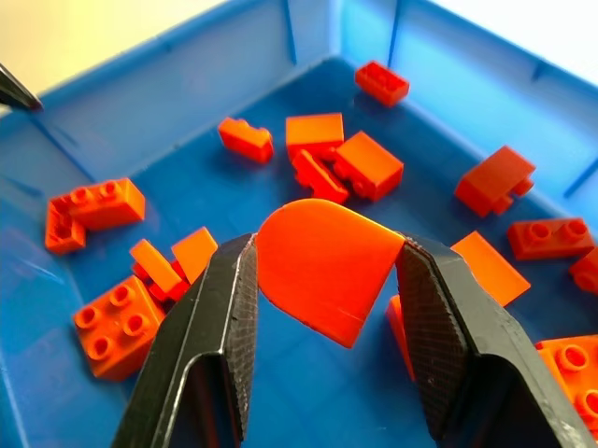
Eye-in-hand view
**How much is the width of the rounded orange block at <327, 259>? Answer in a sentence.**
The rounded orange block at <327, 259> has a width of 3.6cm.

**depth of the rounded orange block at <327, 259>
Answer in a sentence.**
The rounded orange block at <327, 259> has a depth from the camera of 9.7cm.

